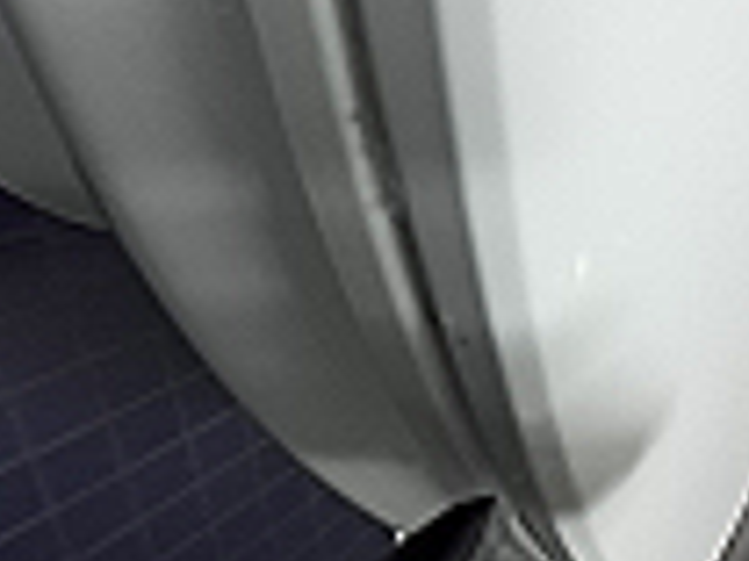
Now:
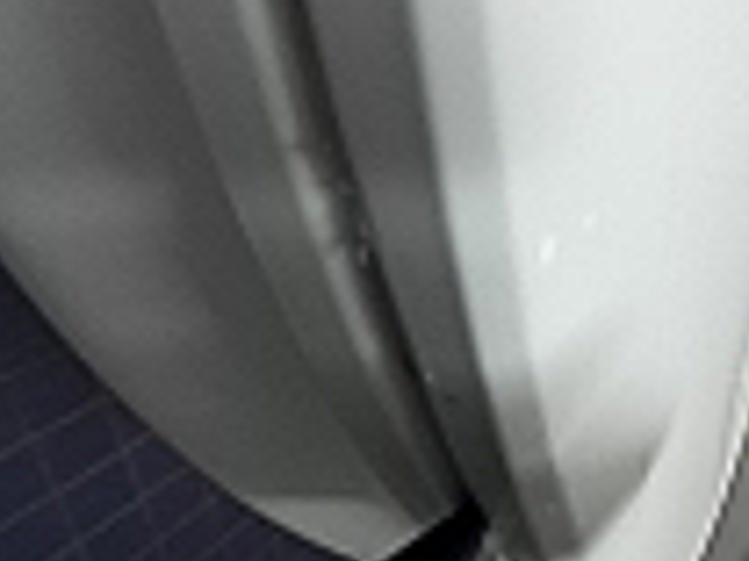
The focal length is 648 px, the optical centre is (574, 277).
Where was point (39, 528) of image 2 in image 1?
[110, 502]
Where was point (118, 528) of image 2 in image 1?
[179, 509]
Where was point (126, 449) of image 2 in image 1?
[190, 434]
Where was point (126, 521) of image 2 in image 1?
[185, 503]
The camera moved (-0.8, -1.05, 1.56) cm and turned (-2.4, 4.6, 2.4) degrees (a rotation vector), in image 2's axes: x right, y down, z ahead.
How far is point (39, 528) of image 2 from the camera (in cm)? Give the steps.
Match in image 1: (110, 502)
Lens distortion: small
Without the rotation = (110, 502) rotated by (2.4, -4.6, -2.4) degrees = (44, 506)
Shift in y = 506 - 528 = -22 px
Pixels from centre = 506 - 277 = 229 px
Depth = (focal length × move down - pixels from centre × move ahead) / shift = (648 × (-1.05) - 229 × 1.56) / (-22) = (-680.4 - 357.24) / (-22) = -1037.64 / (-22) = 47.2 cm
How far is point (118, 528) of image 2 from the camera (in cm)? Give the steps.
Match in image 1: (179, 509)
Lens distortion: small
Without the rotation = (179, 509) rotated by (2.4, -4.6, -2.4) degrees = (121, 508)
Shift in y = 508 - 528 = -20 px
Pixels from centre = 508 - 277 = 231 px
Depth = (focal length × move down - pixels from centre × move ahead) / shift = (648 × (-1.05) - 231 × 1.56) / (-20) = (-680.4 - 360.36) / (-20) = -1040.76 / (-20) = 52.0 cm
